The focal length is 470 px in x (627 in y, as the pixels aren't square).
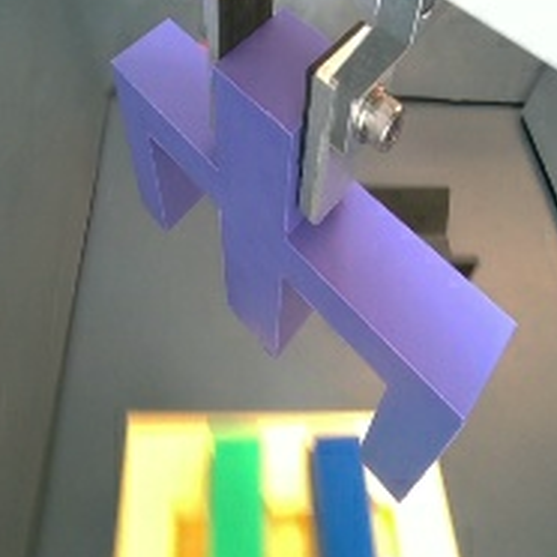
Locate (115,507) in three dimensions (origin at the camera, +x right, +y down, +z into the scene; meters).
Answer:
(-0.132, 0.139, 0.378)

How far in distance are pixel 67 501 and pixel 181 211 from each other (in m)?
0.238

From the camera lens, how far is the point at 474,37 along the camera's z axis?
60.0 centimetres

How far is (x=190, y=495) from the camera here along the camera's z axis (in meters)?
0.336

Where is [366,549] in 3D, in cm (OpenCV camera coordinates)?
(5.6, 12.9, 30.9)

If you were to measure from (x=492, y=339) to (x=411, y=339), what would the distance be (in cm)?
2.5

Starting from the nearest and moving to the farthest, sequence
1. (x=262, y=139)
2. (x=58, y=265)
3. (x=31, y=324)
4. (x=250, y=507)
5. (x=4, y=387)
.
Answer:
(x=262, y=139)
(x=250, y=507)
(x=4, y=387)
(x=31, y=324)
(x=58, y=265)

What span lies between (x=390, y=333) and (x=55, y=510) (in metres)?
0.336

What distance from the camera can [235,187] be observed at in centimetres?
16.5

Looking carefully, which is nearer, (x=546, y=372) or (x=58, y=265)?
(x=58, y=265)

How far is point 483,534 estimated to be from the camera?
15.77 inches

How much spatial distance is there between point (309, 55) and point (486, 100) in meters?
0.577

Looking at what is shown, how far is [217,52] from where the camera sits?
14.1cm

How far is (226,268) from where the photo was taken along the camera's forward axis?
0.208 m

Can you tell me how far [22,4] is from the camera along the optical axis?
49.1 centimetres

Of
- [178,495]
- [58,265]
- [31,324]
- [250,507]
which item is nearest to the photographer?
[250,507]

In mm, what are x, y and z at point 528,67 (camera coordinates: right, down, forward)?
(328, -208, 622)

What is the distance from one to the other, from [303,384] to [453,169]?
11.51 inches

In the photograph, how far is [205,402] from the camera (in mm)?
423

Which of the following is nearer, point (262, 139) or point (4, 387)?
point (262, 139)

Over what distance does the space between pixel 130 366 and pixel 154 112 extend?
0.284 m

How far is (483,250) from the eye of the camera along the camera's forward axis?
0.529 metres

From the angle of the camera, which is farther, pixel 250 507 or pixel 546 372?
pixel 546 372
